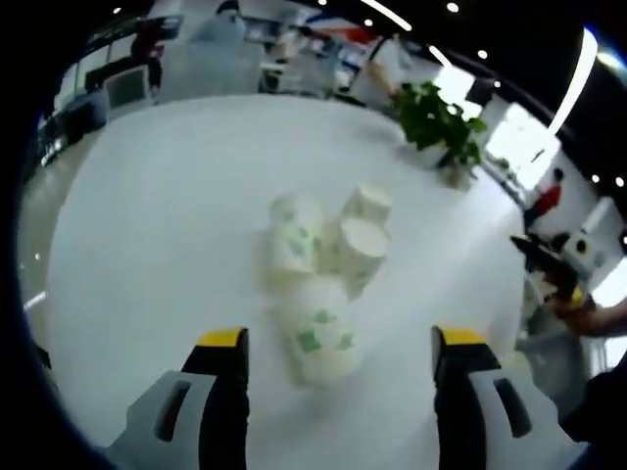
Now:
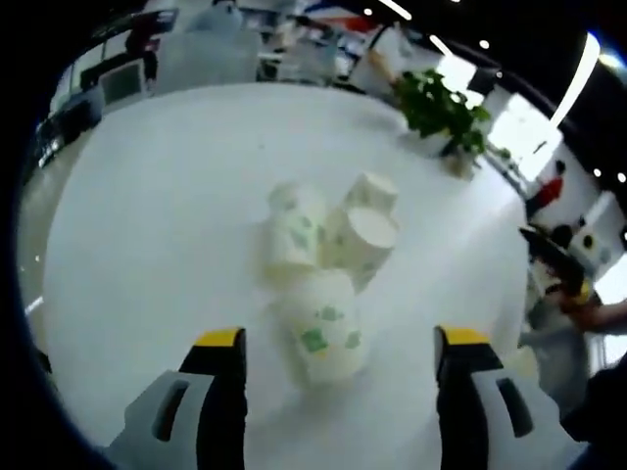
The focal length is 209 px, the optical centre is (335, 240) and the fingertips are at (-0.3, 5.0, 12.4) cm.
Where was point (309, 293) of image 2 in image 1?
[305, 298]
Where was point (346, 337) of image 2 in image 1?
[338, 339]
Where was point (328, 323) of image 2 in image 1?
[321, 326]
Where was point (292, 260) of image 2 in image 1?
[290, 268]
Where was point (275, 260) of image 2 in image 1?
[275, 268]
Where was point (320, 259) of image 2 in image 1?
[317, 267]
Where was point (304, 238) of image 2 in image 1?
[301, 247]
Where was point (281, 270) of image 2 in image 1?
[280, 277]
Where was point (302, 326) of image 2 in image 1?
[297, 328]
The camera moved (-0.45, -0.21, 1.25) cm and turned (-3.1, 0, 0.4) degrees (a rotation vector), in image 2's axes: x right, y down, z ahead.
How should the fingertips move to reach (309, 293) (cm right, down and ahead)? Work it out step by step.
Same point in image 1: (305, 298)
Lens distortion: small
Corrected for the turn = (305, 298) rotated by (3.1, 0, -0.4) degrees = (306, 286)
Parallax in y = 286 − 293 = -7 px, too small to triangulate
Estimated depth ≈ 14.9 cm
Right of the camera = (x − centre x) × depth ÷ focal length = (309 − 335) × 14.9 ÷ 209 = -1.9 cm
Down from the camera = (y − centre y) × depth ÷ focal length = (293 − 240) × 14.9 ÷ 209 = 3.8 cm
From the fingertips = (right, down, depth) − fingertips = (-1.9, 3.8, 14.9) − (-0.3, 5.0, 12.4) = (-1.6, -1.2, 2.5) cm
Between the fingers? no
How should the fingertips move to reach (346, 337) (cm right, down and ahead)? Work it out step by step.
Same point in image 1: (338, 339)
Lens distortion: too large to triangulate
Estimated depth ≈ 13.9 cm
Right of the camera ≈ 0.8 cm
Down from the camera ≈ 7.0 cm
From the fingertips = (right, down, depth) − fingertips = (0.8, 7.0, 13.9) − (-0.3, 5.0, 12.4) = (1.1, 2.0, 1.5) cm
Between the fingers? no
